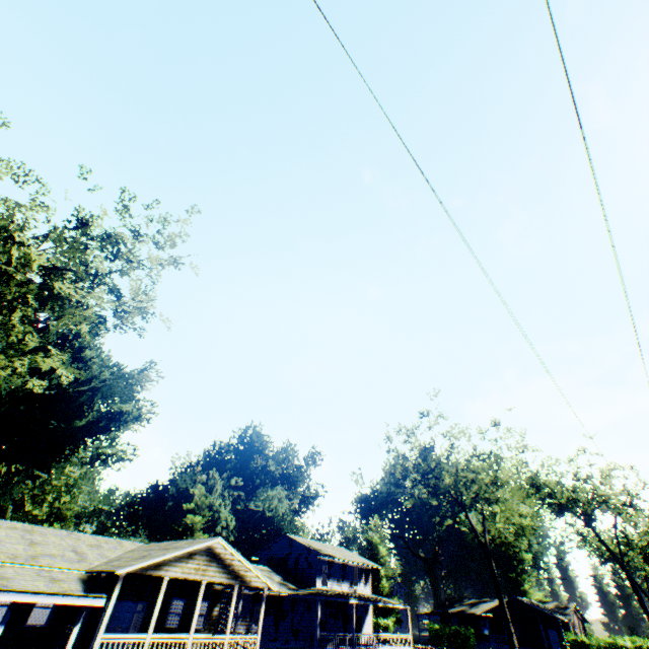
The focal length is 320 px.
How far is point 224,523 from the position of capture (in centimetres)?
4831

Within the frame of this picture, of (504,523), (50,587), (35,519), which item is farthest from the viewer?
(35,519)

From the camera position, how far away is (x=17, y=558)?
1741 cm

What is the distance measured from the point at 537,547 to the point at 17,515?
109168 mm

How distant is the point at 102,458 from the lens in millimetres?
45719

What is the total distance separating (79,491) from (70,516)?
5.44 m

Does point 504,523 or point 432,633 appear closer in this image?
point 504,523

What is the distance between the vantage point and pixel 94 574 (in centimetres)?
2002

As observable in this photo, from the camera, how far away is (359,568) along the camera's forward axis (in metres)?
40.1

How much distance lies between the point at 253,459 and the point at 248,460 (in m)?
1.10

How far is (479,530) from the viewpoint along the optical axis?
38906mm

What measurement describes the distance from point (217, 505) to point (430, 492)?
31321 mm

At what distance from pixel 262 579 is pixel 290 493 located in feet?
112

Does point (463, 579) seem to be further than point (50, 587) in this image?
Yes

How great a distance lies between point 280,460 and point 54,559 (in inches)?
1790

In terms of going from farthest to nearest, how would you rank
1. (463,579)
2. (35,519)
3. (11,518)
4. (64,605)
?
(463,579) → (35,519) → (11,518) → (64,605)

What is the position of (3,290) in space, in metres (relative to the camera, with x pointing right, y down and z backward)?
(-12.32, -1.30, -12.45)

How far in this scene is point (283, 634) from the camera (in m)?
29.8

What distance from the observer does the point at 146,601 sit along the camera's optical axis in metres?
20.5

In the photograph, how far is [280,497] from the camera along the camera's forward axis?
50.2 m

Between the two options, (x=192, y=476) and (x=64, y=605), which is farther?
(x=192, y=476)

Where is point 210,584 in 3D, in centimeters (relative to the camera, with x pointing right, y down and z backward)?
(-866, 1975, -2464)

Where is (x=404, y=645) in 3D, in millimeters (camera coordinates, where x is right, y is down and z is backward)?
(8578, 34586, -34969)
